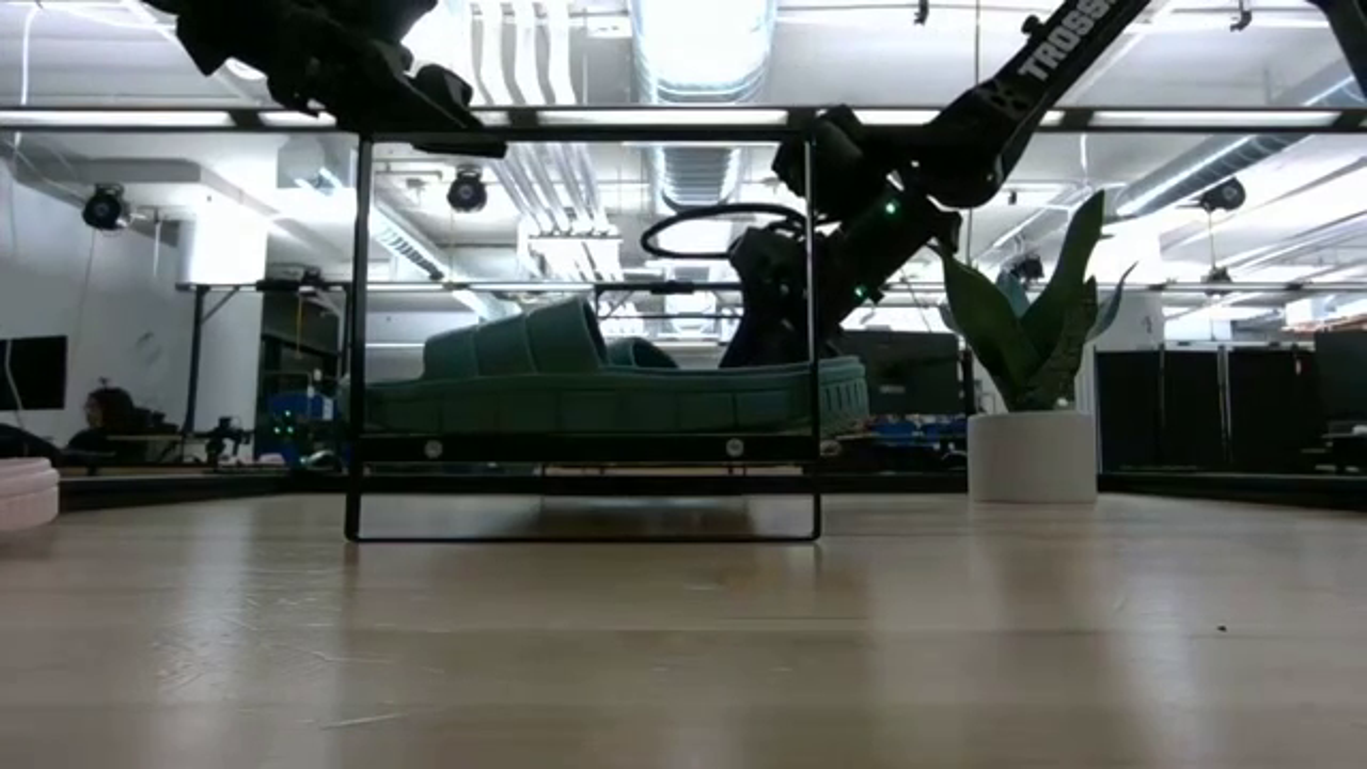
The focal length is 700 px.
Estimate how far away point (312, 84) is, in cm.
42.9
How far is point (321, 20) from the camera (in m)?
0.39
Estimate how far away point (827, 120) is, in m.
0.55
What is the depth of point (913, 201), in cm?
50.6
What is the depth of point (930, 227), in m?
0.51
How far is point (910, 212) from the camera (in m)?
0.51
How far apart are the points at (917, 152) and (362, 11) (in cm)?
38.5
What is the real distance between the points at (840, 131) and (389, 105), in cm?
32.6
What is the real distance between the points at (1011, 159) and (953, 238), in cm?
7.2
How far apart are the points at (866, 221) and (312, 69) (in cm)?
37.3
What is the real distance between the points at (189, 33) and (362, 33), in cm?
11.9
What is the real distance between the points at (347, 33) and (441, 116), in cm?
6.9
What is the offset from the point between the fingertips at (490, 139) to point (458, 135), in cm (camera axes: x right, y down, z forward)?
-1.4, 0.6, -2.6
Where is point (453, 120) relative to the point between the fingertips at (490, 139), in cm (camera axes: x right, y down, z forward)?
-1.5, -0.2, -2.9
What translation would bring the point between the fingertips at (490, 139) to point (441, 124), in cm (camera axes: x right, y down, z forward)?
-2.4, 0.1, -2.9
